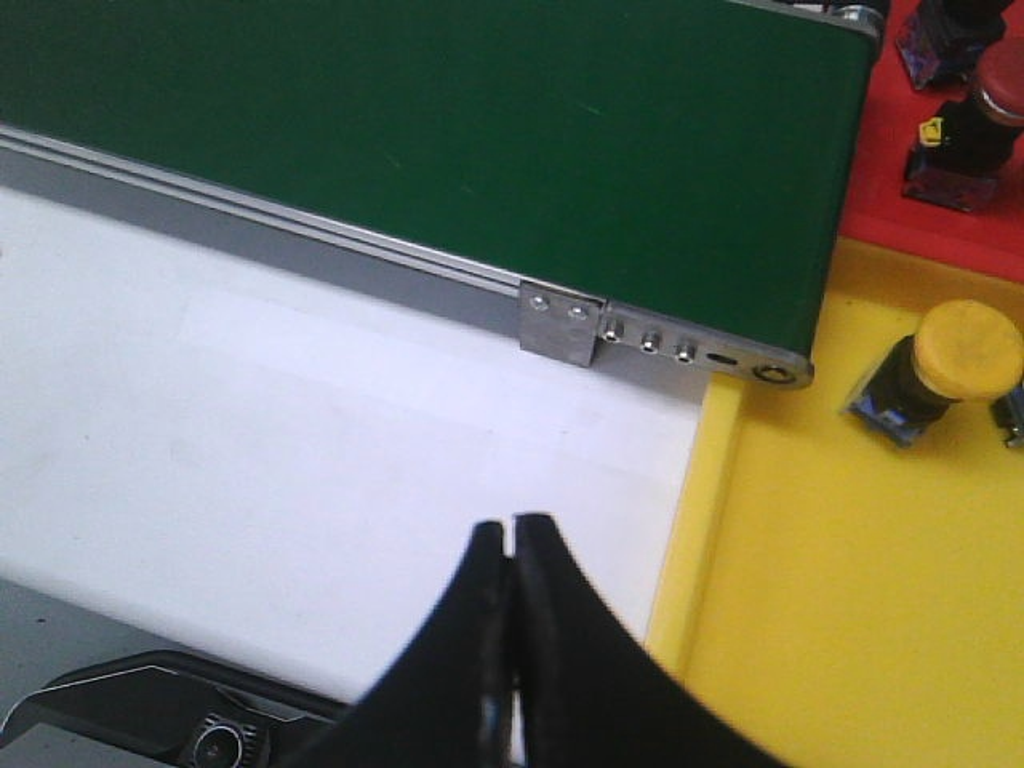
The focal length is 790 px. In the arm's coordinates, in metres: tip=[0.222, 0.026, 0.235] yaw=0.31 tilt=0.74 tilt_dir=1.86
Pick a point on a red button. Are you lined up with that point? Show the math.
Red button: at (1000, 64)
Where the gripper would land if lowered vertically: (519, 647)
Offset right in the image: about 0.200 m
Offset up in the image: about 0.215 m
Image right, in the arm's axes = (cos(yaw), sin(yaw)) = (cos(0.31), sin(0.31)) = (0.952, 0.305)
Image up, in the arm's axes = (-sin(yaw), cos(yaw)) = (-0.305, 0.952)
Move = offset right * image right + offset up * image up = 0.200 * (0.952, 0.305) + 0.215 * (-0.305, 0.952) = (0.125, 0.266) m
Goal = tip + move = (0.222, 0.026) + (0.125, 0.266) = (0.347, 0.292) m
Length of the move = sqrt(0.125^2 + 0.266^2) = 0.294 m
Lined up (within 0.02 m)? 0.294 >= 0.02, so no
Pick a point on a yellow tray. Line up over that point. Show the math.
Yellow tray: at (840, 604)
Where the gripper would land if lowered vertically: (519, 647)
Offset right in the image: about 0.132 m
Offset up in the image: about 0.015 m
Image right, in the arm's axes = (cos(yaw), sin(yaw)) = (cos(0.31), sin(0.31)) = (0.952, 0.305)
Image up, in the arm's axes = (-sin(yaw), cos(yaw)) = (-0.305, 0.952)
Move = offset right * image right + offset up * image up = 0.132 * (0.952, 0.305) + 0.015 * (-0.305, 0.952) = (0.121, 0.055) m
Goal = tip + move = (0.222, 0.026) + (0.121, 0.055) = (0.343, 0.081) m
Length of the move = sqrt(0.121^2 + 0.055^2) = 0.133 m
Lined up before moving (within 0.02 m)? 0.133 >= 0.02, so no
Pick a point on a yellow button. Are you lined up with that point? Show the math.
Yellow button: at (968, 348)
Where the gripper would land if lowered vertically: (519, 647)
Offset right in the image: about 0.161 m
Offset up in the image: about 0.093 m
Image right, in the arm's axes = (cos(yaw), sin(yaw)) = (cos(0.31), sin(0.31)) = (0.952, 0.305)
Image up, in the arm's axes = (-sin(yaw), cos(yaw)) = (-0.305, 0.952)
Move = offset right * image right + offset up * image up = 0.161 * (0.952, 0.305) + 0.093 * (-0.305, 0.952) = (0.125, 0.138) m
Goal = tip + move = (0.222, 0.026) + (0.125, 0.138) = (0.347, 0.164) m
Length of the move = sqrt(0.125^2 + 0.138^2) = 0.186 m
Lined up (within 0.02 m)? 0.186 >= 0.02, so no
